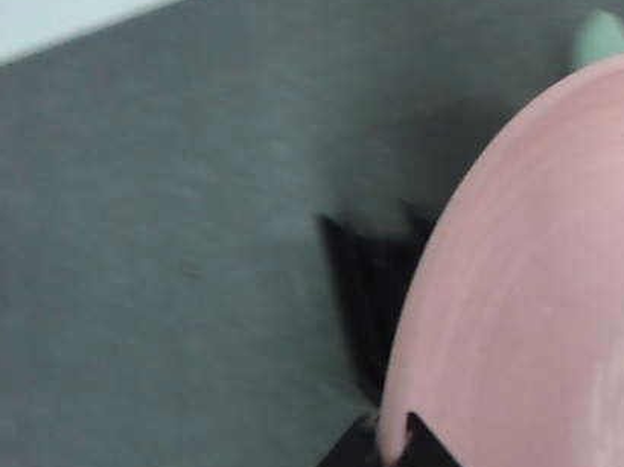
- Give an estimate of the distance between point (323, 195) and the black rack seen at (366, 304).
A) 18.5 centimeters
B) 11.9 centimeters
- B)
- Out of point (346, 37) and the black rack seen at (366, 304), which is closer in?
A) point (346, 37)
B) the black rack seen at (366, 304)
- B)
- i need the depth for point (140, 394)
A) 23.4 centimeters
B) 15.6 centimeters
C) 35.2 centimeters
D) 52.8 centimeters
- D)
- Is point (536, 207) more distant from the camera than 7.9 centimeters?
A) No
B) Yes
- B)
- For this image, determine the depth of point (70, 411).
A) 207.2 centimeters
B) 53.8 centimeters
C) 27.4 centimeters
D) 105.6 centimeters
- B)
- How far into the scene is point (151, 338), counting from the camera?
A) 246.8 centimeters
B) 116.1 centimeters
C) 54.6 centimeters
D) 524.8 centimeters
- C)
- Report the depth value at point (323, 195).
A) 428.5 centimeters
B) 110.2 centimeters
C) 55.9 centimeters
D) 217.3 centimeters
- C)
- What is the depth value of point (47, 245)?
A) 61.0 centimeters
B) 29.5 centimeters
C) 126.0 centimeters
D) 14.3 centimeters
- A)
